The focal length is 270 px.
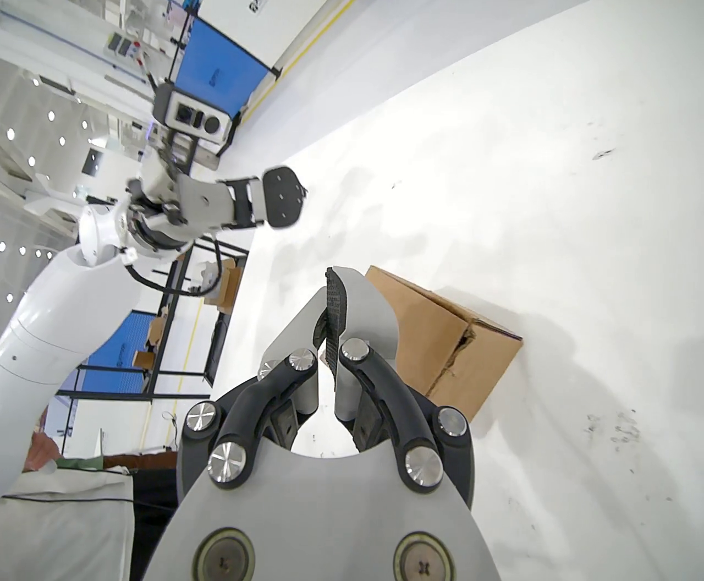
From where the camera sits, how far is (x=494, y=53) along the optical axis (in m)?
0.232

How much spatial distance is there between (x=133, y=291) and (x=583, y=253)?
0.428 meters

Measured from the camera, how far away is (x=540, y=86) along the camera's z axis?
0.631 feet

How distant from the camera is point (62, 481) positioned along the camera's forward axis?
57.2 cm

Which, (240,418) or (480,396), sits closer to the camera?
(240,418)

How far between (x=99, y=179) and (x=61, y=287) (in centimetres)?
536.2

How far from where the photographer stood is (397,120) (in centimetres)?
32.0

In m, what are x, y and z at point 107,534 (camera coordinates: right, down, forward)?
(-0.493, 0.560, 0.551)

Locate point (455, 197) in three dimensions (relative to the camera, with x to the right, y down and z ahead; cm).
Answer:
(11.4, -7.9, 23.5)

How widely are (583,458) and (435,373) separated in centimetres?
10.3

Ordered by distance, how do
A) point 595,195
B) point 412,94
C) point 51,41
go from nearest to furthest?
point 595,195, point 412,94, point 51,41

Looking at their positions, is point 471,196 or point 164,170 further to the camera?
point 471,196

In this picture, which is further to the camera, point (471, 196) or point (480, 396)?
point (471, 196)

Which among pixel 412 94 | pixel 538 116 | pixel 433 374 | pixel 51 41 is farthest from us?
pixel 51 41

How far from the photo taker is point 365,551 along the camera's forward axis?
4.6 cm

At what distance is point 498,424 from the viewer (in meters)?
0.168

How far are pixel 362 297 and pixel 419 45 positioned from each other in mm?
1933

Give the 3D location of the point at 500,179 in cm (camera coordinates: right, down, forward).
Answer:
(13.9, -8.6, 20.5)

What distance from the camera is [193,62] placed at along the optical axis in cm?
273.7

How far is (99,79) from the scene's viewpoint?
2919mm

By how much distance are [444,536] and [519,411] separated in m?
0.156

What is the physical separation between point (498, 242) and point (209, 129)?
29.1 cm

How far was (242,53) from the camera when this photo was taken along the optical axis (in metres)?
2.642
